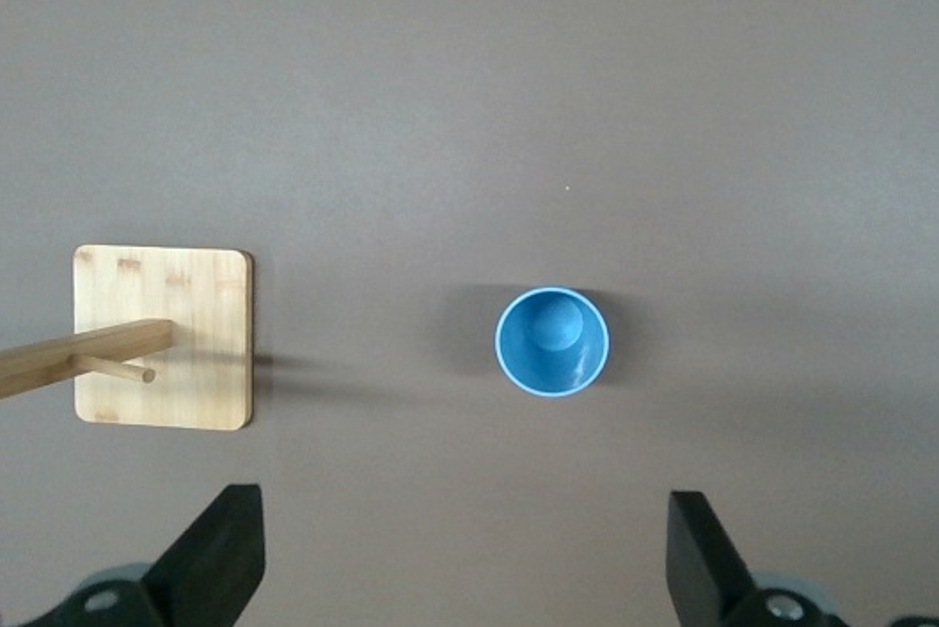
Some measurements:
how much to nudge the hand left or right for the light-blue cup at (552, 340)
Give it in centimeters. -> right by 4.6
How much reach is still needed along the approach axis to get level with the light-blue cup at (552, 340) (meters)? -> 0.417
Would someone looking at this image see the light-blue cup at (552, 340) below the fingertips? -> no
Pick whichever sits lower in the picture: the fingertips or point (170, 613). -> point (170, 613)
